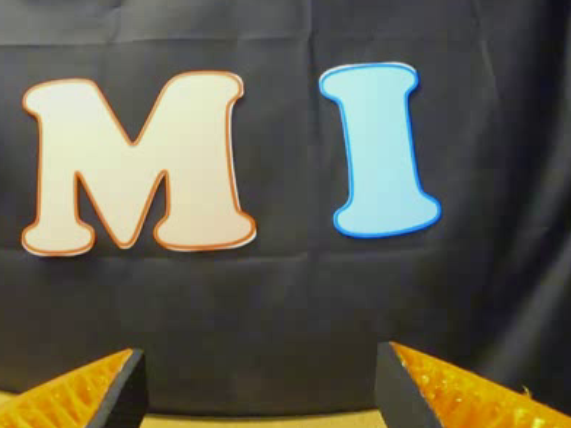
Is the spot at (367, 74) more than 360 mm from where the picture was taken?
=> yes
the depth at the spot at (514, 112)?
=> 763 mm
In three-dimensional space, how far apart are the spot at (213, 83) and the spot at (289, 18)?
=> 192 mm
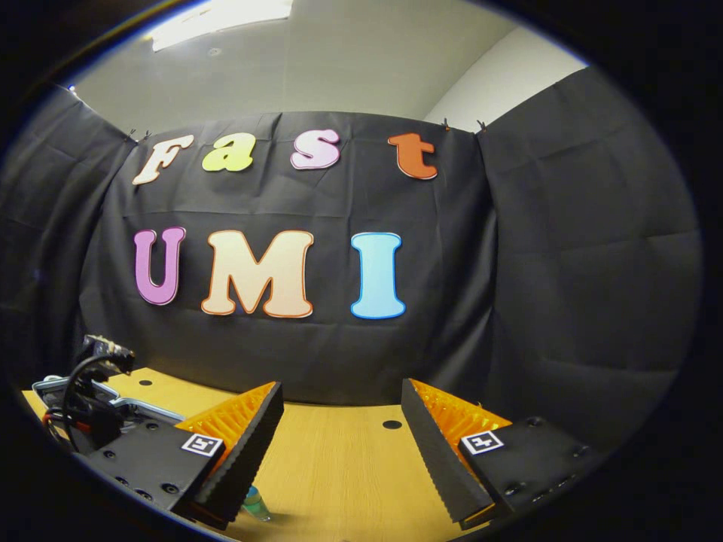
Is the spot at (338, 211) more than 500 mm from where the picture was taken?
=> yes
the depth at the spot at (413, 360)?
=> 769 mm
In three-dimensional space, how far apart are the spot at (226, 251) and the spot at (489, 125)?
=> 1373 mm
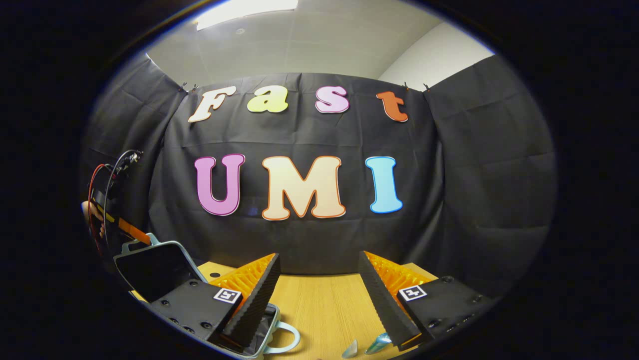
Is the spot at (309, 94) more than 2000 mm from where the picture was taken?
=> no
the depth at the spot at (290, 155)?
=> 721 mm
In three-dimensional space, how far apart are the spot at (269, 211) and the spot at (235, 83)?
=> 979 mm
